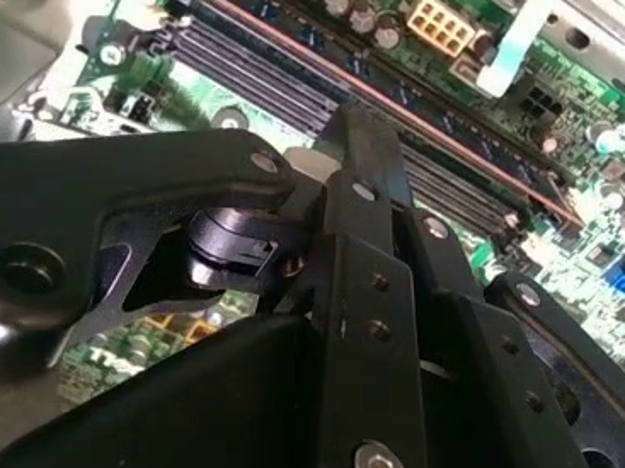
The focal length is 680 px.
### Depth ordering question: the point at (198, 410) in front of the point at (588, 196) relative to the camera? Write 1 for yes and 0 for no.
1

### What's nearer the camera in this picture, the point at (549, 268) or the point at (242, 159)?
point at (242, 159)

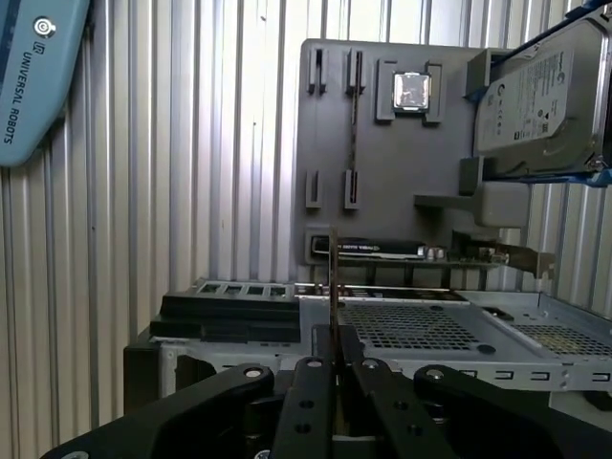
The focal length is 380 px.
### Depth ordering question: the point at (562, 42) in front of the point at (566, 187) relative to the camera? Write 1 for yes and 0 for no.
1

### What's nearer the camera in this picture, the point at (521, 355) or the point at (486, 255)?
point at (521, 355)

